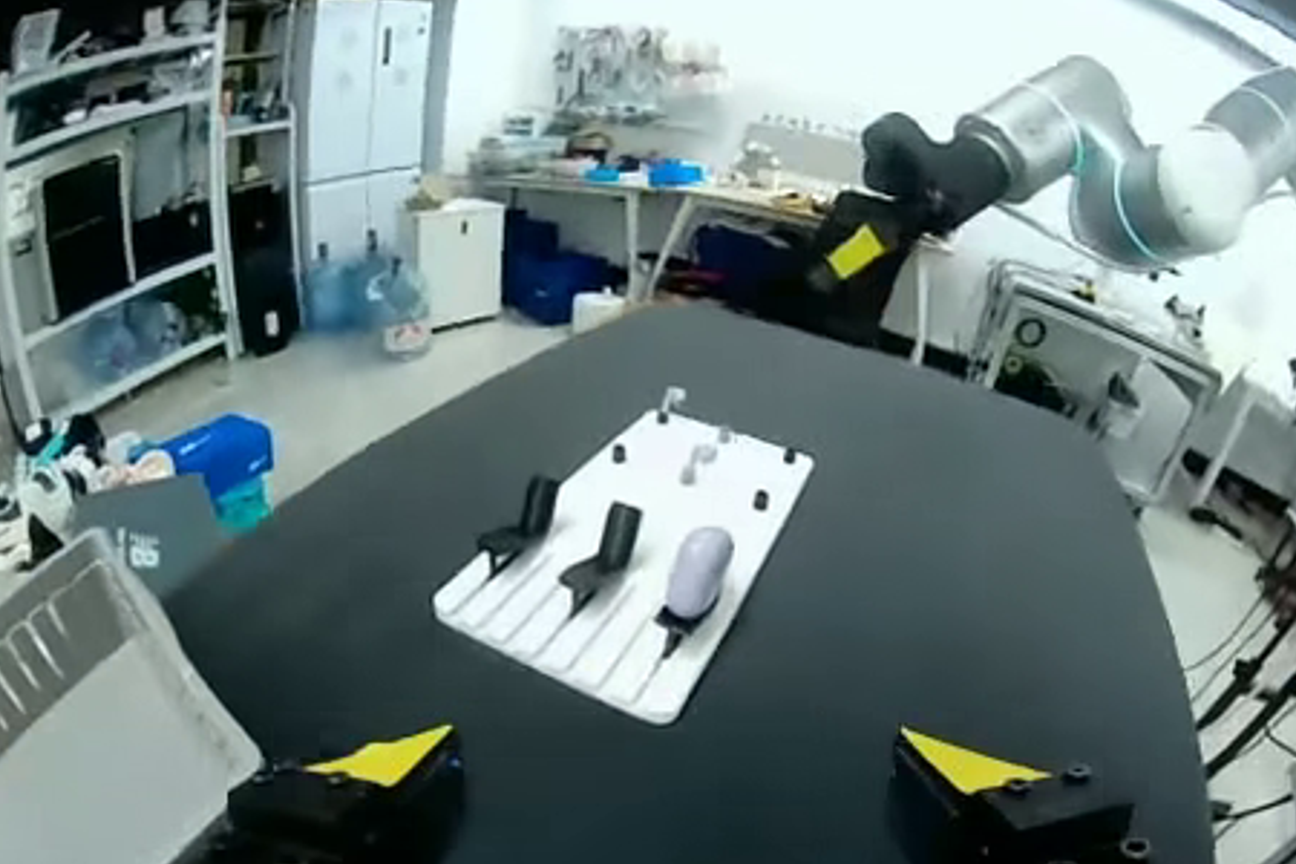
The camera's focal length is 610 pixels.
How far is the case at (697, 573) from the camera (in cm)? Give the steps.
Actual size ≈ 5.5 cm
Edge pixels: (680, 627), (713, 528)
Apparent size = √((713 - 680)² + (627 - 528)²) = 104 px
Distance = focal length · actual size / apparent size = 610 · 5.5 / 104 = 32.3 cm
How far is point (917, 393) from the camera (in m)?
0.72
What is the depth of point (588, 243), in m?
3.28
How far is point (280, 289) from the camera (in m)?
2.52
